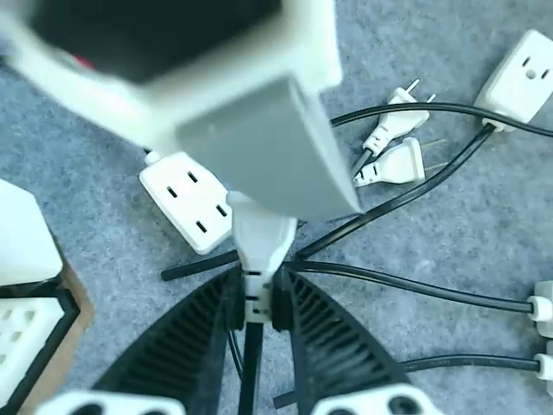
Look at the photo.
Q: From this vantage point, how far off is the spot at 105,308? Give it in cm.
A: about 19 cm
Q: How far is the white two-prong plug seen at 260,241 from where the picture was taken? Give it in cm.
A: about 11 cm
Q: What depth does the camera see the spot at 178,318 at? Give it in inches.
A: about 4 in
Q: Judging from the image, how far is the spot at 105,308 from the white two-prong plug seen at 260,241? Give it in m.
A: about 0.11 m
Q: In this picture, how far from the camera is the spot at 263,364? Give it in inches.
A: about 7 in
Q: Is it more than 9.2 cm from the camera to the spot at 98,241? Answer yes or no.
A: yes
